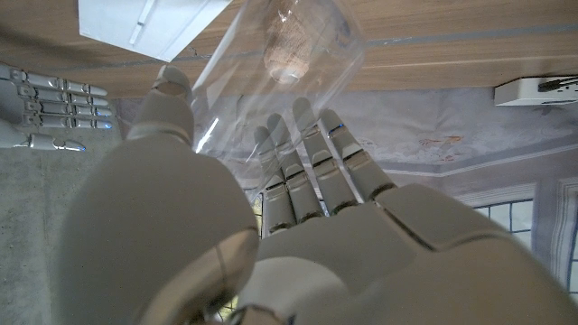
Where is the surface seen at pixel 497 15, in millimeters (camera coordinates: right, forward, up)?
(275, 260, 181)

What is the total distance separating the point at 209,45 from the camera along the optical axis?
35.3 cm

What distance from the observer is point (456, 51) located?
1.153ft

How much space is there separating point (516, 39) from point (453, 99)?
267 mm

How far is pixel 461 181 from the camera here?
0.56 meters

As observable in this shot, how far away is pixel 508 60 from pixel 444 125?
0.640ft

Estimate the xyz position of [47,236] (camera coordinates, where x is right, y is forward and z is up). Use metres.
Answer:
(-0.771, 0.654, -0.207)

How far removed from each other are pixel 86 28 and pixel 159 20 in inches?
4.56

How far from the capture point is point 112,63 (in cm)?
44.4

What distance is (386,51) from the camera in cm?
36.0

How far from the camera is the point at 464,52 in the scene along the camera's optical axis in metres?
0.36

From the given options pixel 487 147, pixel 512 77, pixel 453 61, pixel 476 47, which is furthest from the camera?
pixel 487 147

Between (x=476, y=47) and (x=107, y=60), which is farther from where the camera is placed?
(x=107, y=60)

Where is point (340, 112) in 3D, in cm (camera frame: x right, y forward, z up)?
(16.3, 59.3, 15.0)

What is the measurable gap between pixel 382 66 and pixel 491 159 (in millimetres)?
427

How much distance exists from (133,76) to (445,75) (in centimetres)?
75.9

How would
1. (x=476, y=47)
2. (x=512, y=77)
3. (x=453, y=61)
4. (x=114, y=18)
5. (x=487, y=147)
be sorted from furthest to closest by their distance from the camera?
(x=487, y=147) > (x=512, y=77) > (x=453, y=61) > (x=476, y=47) > (x=114, y=18)

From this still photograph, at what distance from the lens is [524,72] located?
438 mm

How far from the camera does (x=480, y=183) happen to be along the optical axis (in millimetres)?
558

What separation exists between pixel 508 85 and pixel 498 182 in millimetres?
235

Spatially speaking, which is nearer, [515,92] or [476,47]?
[476,47]

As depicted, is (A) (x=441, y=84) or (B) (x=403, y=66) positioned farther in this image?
(A) (x=441, y=84)

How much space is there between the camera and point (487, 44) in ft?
1.08
